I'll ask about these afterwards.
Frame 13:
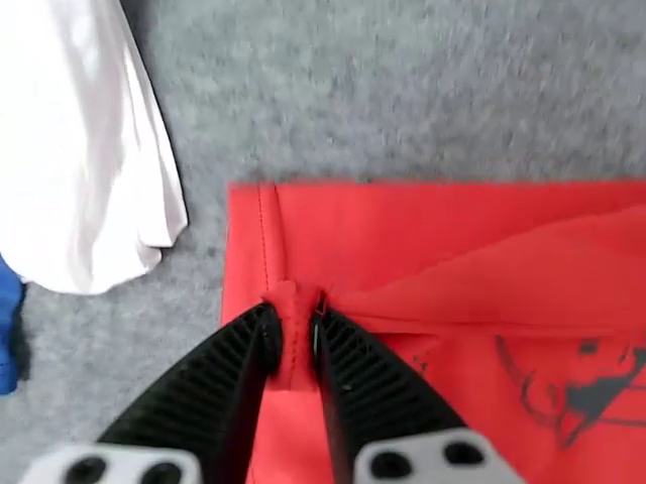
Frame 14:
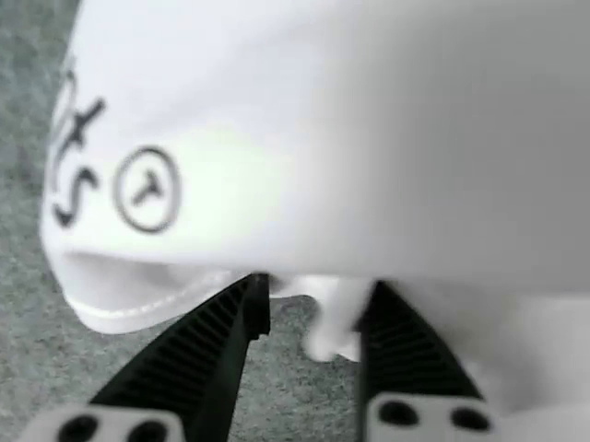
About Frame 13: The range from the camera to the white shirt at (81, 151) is 0.176 metres.
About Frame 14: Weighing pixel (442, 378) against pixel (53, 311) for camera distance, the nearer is pixel (442, 378).
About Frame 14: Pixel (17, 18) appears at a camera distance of 0.091 metres.
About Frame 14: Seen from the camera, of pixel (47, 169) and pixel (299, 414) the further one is pixel (299, 414).
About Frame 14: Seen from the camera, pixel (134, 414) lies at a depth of 0.076 metres.
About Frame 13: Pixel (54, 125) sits 0.169 metres from the camera.
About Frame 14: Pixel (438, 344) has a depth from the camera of 0.098 metres.
